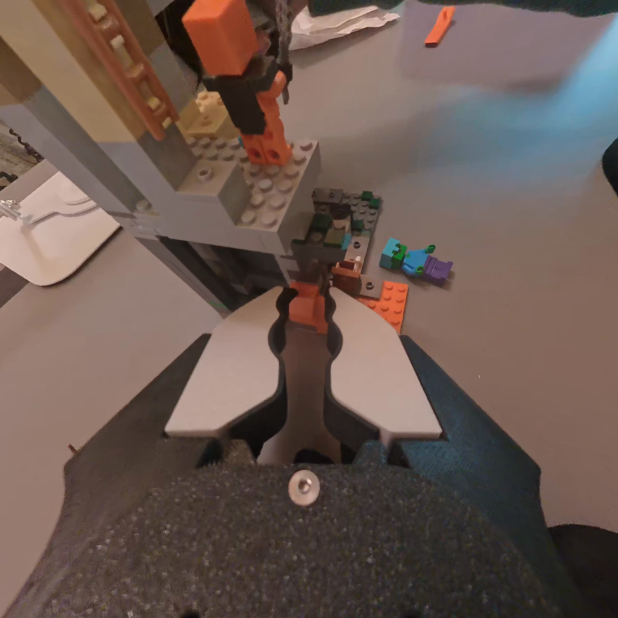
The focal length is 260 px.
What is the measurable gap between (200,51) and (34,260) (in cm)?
29.9

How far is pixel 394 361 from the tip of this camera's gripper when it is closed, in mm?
72

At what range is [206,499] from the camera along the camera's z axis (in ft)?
0.155

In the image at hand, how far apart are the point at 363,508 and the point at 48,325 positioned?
28.0 cm

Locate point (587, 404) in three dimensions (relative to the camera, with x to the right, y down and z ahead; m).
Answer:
(0.138, 0.047, 0.129)

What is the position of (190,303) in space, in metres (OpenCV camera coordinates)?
(-0.091, -0.005, 0.200)

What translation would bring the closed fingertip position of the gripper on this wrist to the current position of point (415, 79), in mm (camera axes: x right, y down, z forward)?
(120, -245, 144)

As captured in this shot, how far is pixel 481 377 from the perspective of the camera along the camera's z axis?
0.142 metres

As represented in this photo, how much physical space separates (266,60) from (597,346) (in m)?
0.200

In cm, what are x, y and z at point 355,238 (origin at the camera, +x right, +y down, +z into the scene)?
(3.5, -5.2, 19.4)

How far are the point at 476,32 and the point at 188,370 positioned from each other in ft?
1.586

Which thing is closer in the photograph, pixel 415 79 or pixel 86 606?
pixel 86 606

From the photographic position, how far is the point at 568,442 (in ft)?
0.405

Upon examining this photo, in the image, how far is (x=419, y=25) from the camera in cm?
34.5

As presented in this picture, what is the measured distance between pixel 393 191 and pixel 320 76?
0.769 ft

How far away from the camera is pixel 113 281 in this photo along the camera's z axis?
22.4 cm

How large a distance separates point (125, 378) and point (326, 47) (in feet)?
1.563

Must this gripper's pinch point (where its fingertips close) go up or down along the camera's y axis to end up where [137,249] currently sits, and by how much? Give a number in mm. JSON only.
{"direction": "up", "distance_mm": 46}

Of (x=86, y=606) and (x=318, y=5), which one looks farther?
(x=318, y=5)

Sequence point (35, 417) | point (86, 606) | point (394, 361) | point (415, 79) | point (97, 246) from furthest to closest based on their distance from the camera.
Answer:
point (415, 79) → point (97, 246) → point (35, 417) → point (394, 361) → point (86, 606)

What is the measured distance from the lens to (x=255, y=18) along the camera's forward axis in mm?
157

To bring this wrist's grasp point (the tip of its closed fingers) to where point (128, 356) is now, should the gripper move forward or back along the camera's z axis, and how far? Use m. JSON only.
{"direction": "forward", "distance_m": 0.043}

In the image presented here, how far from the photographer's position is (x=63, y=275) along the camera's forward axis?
0.762 ft

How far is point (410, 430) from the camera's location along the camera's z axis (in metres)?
0.064

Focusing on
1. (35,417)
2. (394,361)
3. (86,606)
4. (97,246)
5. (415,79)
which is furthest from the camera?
(415,79)

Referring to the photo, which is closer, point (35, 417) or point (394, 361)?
point (394, 361)

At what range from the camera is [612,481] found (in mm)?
115
